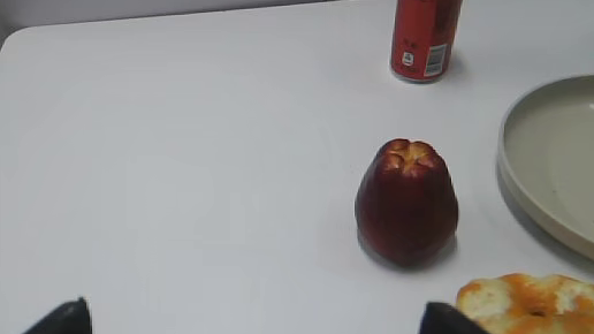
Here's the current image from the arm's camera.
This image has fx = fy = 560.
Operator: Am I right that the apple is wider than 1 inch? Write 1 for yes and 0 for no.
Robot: 1
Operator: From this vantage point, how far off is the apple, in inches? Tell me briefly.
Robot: The depth is 14.6 inches.
